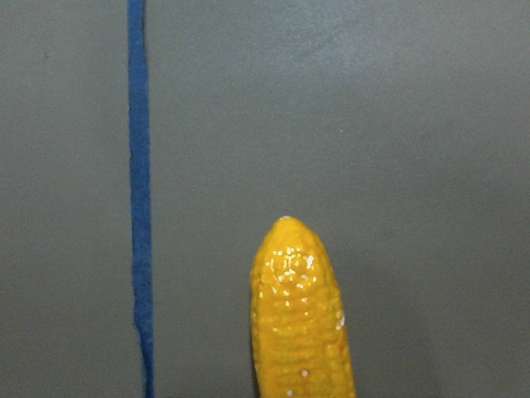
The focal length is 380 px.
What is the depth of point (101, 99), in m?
0.185
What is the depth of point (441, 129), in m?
0.177
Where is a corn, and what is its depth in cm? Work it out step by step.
Location: (301, 350)
Endpoints: (251, 317), (341, 304)
Size in pixels = √((341 − 251)² + (317 − 304)²) = 91 px
True size ≈ 3.5 cm
Distance = focal length × true size ÷ size in pixels = 380 × 3.5 ÷ 91 = 14.6 cm
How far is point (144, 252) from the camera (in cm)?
18.5
